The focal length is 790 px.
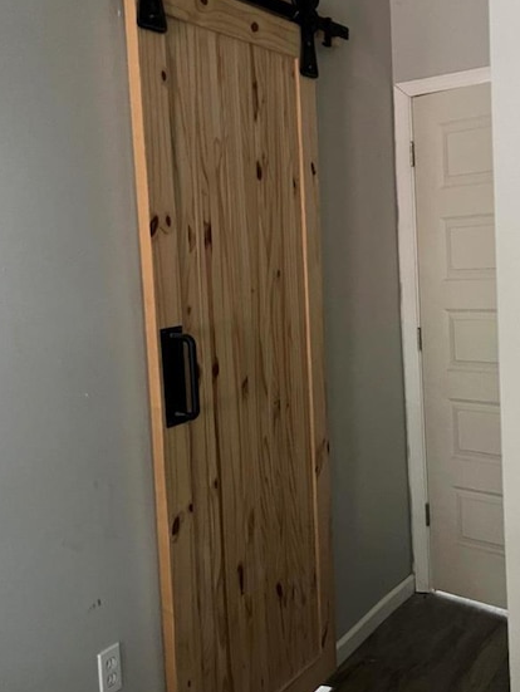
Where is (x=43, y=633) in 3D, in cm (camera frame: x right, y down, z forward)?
(-48, 64, 177)

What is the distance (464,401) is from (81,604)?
1948 mm

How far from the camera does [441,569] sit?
3441mm

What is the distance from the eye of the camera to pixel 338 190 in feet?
9.63

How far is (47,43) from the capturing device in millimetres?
1744

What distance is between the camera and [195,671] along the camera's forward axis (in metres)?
2.15

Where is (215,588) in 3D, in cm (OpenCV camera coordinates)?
(-13, 68, 222)

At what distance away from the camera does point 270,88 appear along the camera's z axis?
2.41m

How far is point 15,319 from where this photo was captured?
1.70 m

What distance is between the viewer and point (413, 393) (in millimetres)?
3407

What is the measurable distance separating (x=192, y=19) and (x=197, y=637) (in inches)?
65.0

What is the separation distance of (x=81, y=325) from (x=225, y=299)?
20.2 inches

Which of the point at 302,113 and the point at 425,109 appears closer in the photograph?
the point at 302,113

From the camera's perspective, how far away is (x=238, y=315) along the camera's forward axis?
2.29 m

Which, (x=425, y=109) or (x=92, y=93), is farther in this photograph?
(x=425, y=109)

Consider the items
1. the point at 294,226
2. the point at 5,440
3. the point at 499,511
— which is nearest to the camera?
the point at 5,440

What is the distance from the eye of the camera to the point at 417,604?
11.1ft

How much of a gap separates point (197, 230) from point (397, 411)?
1581 millimetres

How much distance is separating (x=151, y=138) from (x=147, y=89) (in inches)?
4.6

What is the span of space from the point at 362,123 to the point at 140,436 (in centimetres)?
169

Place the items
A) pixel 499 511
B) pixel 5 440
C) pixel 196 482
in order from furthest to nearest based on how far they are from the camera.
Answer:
pixel 499 511 → pixel 196 482 → pixel 5 440

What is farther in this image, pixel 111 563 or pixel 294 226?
pixel 294 226

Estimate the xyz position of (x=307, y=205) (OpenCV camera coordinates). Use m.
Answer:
(0.15, -0.46, 2.59)
